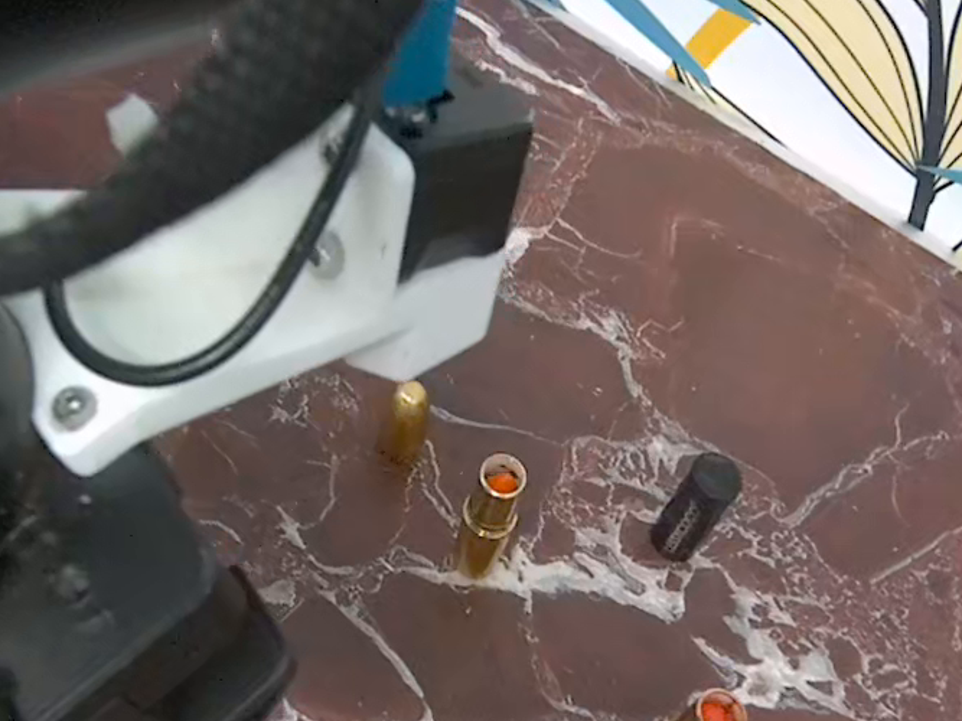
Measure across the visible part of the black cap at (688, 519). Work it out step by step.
Real size ≈ 4.7 cm
Opposite edges: (666, 557), (727, 458)
Size in the image = sqrt((727 - 666)^2 + (557 - 458)^2) = 116 px
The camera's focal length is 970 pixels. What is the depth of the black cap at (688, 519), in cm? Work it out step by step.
Depth = focal length * real size / size in the image = 970 * 4.7 / 116 = 39.3 cm
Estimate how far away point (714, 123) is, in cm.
54.4
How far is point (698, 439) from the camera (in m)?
0.432
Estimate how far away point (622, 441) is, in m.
0.425
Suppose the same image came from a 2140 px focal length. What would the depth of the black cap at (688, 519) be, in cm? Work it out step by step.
Depth = focal length * real size / size in the image = 2140 * 4.7 / 116 = 86.7 cm
